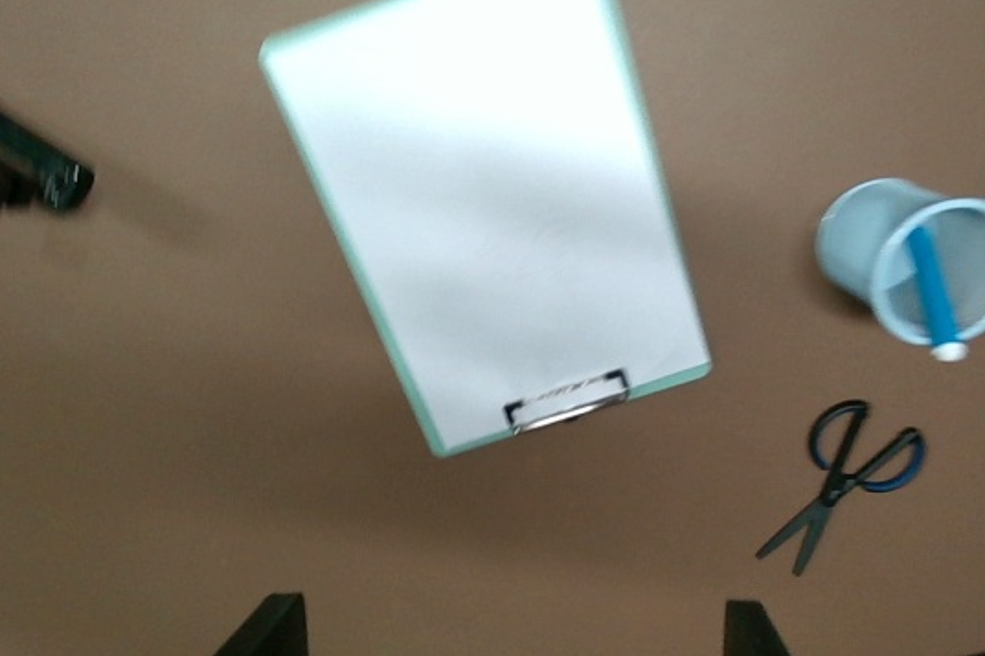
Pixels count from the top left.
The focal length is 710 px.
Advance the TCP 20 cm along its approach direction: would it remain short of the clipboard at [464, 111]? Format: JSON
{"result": true}
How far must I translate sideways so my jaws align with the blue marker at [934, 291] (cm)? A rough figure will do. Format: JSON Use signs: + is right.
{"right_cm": 24}
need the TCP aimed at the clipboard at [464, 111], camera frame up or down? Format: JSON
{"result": "up"}
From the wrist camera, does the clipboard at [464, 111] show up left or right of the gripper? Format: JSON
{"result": "left"}
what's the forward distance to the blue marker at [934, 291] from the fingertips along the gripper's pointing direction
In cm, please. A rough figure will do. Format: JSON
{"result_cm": 28}
